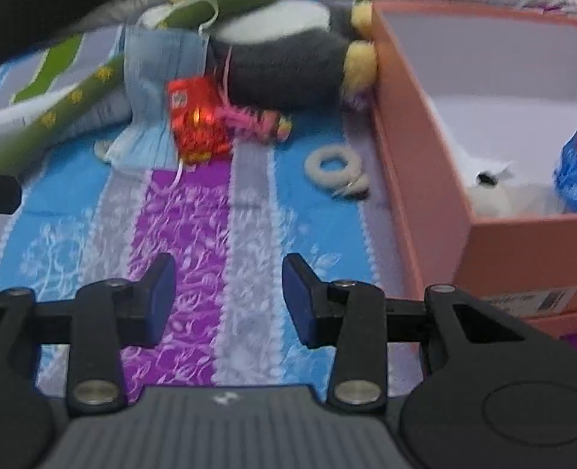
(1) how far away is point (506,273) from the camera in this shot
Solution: 0.22 m.
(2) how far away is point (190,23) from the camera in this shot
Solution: 0.42 m.
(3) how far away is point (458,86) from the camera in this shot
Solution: 0.49 m.
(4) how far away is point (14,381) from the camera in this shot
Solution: 0.05 m.
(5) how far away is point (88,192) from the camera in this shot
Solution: 0.38 m.
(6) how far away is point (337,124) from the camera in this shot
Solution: 0.46 m.
